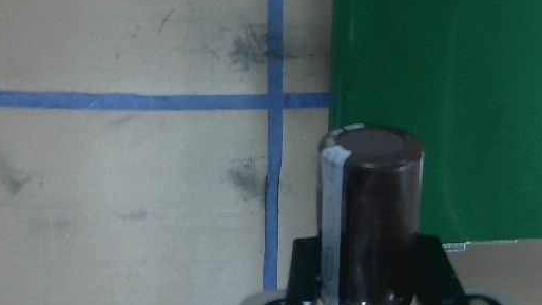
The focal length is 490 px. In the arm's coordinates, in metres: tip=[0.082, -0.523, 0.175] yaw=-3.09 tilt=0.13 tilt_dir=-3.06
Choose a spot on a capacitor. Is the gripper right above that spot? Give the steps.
Capacitor: at (369, 164)
Spot straight below the gripper: (364, 267)
Offset right in the image ~ -0.004 m
Offset up in the image ~ 0.042 m
Image right, in the arm's axes = (cos(yaw), sin(yaw)) = (cos(-3.09), sin(-3.09)) = (-0.999, -0.052)
Image up, in the arm's axes = (-sin(yaw), cos(yaw)) = (0.052, -0.999)
Move = offset right * image right + offset up * image up = -0.004 * (-0.999, -0.052) + 0.042 * (0.052, -0.999) = (0.006, -0.042) m
New position = tip + move = (0.082, -0.523) + (0.006, -0.042) = (0.088, -0.565) m
Length of the move = sqrt(0.006**2 + (-0.042)**2) = 0.042 m
Lined up (within 0.02 m)? 0.042 >= 0.02, so no
